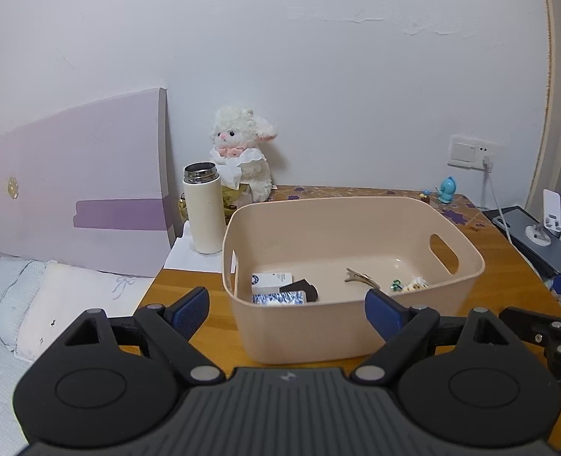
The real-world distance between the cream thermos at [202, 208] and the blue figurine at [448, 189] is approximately 24.2 inches.
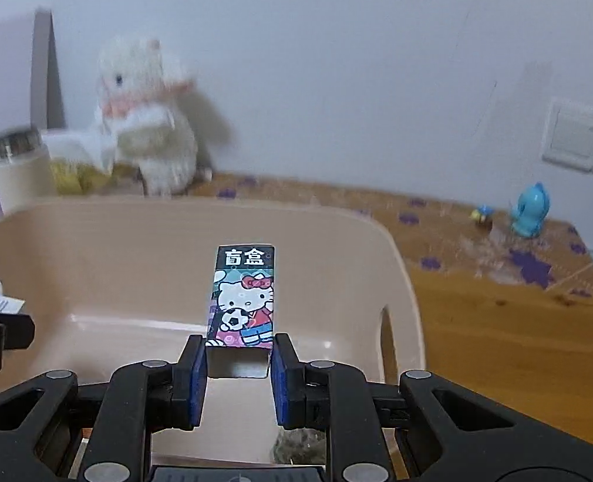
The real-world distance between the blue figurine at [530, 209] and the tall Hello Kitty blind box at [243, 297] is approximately 19.8 inches.
